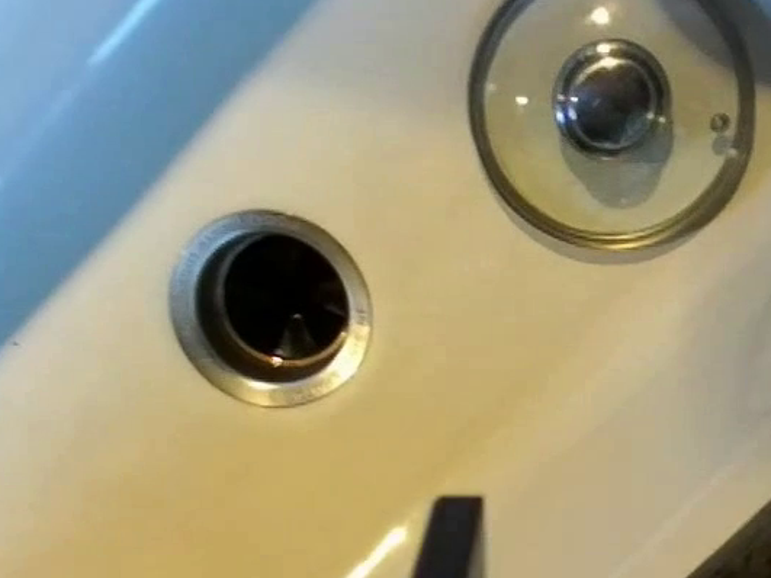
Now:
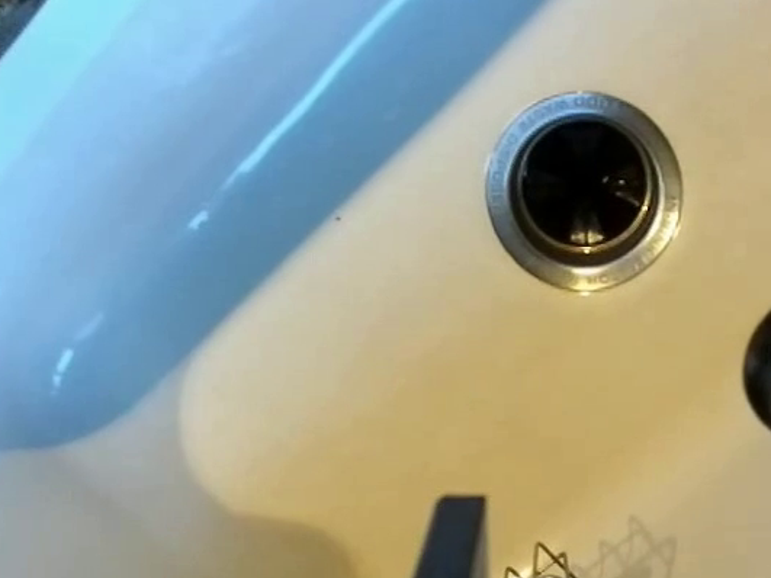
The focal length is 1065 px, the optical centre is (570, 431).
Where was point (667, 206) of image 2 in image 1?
[358, 320]
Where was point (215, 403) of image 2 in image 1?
out of view
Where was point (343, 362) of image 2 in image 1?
[34, 490]
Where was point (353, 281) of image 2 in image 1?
[37, 407]
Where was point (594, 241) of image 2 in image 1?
[286, 357]
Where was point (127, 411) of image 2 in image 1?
out of view
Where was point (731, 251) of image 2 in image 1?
[424, 363]
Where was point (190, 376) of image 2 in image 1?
out of view
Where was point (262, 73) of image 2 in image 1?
out of view
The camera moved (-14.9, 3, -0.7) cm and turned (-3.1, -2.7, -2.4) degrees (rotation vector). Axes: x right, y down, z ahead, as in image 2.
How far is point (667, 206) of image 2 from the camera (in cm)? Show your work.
Match in image 1: (358, 320)
Lens distortion: small
Corrected for the turn = (358, 320) rotated by (3.1, 2.7, 2.4) degrees = (414, 255)
Parallax in x = 414 - 667 = -253 px
Pixels from centre = 414 - 570 = -156 px
Depth = (focal length · move right - pixels from centre · move ahead) / parallax = (1065 · (-14.9) - (-156) · (-0.7)) / (-253) = (-15868.5 - 109.2) / (-253) = -15977.7 / (-253) = 63.2 cm
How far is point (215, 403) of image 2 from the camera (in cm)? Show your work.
Match in image 1: out of view, so can't triangulate
Estimated depth ≈ 65.9 cm
